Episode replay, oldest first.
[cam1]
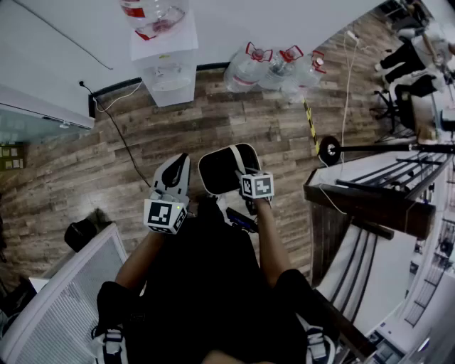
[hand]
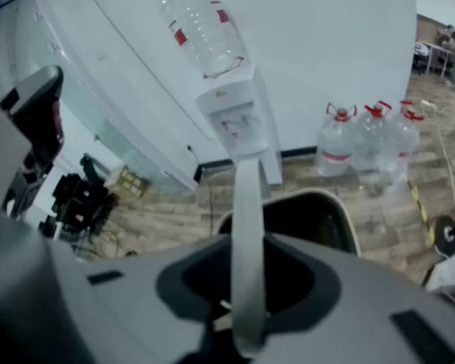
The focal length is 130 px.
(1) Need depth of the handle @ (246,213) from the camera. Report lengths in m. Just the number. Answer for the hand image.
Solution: 0.111
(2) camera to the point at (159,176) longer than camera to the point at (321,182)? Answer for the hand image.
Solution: Yep.
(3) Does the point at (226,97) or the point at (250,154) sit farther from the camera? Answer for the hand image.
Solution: point at (250,154)
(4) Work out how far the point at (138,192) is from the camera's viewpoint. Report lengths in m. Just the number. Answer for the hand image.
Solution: 1.809
